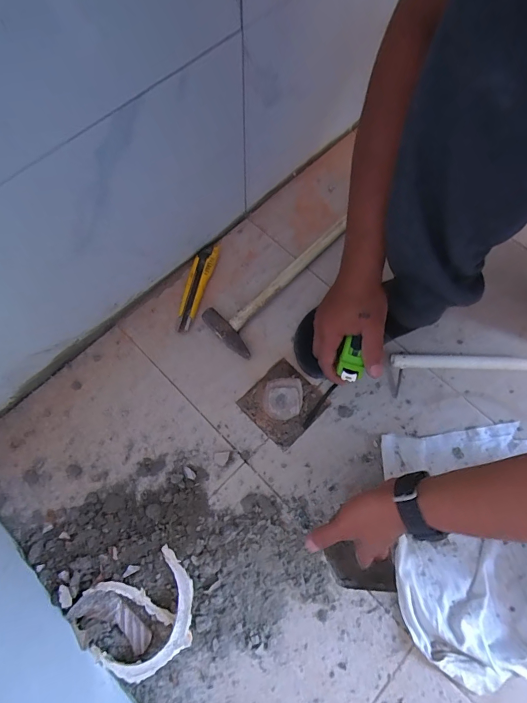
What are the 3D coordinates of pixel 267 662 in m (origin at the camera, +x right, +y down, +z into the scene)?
(0.004, 0.377, 0.445)

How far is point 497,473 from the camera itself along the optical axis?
0.342 m

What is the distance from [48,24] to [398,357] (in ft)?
1.731

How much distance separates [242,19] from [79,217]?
27.1cm

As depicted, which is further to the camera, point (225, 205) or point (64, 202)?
point (225, 205)

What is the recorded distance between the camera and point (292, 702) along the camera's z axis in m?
0.435

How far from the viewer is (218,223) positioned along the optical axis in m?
0.624

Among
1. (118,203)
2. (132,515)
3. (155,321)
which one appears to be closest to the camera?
(118,203)

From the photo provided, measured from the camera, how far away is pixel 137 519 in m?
0.487

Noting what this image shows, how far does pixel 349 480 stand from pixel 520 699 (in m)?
0.305

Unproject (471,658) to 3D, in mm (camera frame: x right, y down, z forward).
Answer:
(247, 366, 446)

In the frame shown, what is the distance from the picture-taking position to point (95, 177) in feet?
1.263

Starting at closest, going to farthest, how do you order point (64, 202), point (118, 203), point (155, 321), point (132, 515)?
1. point (64, 202)
2. point (118, 203)
3. point (132, 515)
4. point (155, 321)

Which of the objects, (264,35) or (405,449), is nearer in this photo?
(264,35)

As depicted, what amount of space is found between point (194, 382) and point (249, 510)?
199mm

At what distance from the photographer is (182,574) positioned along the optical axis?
456mm

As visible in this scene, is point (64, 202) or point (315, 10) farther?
point (315, 10)

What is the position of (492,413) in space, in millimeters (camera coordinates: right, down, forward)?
(341, 92, 559)

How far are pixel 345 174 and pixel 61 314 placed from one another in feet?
1.858

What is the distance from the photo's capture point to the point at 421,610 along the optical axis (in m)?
0.463

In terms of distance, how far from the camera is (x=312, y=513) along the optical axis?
0.502 m

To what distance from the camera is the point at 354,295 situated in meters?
0.444

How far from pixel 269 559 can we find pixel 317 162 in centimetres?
69.1
